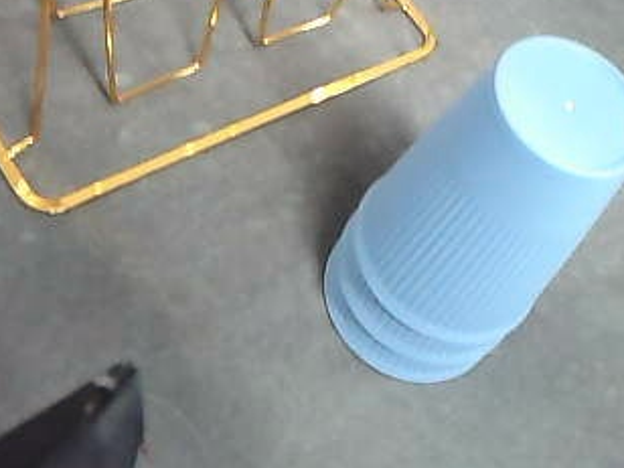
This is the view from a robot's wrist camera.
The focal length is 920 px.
Operator: What is the distance between the camera and point column 161, row 45 in millimeters? Use a full sentence.
Robot: The z-distance from the camera to point column 161, row 45 is 461 millimeters.
Operator: Looking at this photo, is point column 189, row 25 farther from the camera than point column 469, row 191? Write 1 for yes and 0 for no.
Robot: 1
Operator: Does point column 521, row 408 lie beyond 640 millimeters of the camera? Write 1 for yes and 0 for no.
Robot: 0
Operator: Estimate the distance from the camera to point column 357, row 264. Use millimeters. Tell me briefly.
Robot: The depth of point column 357, row 264 is 379 millimeters.
Operator: Compare point column 317, row 167 with point column 464, row 118: which one is closer to the camera? Use a full sentence.
Robot: Point column 317, row 167 and point column 464, row 118 differ in depth, and the closer of them is point column 464, row 118.
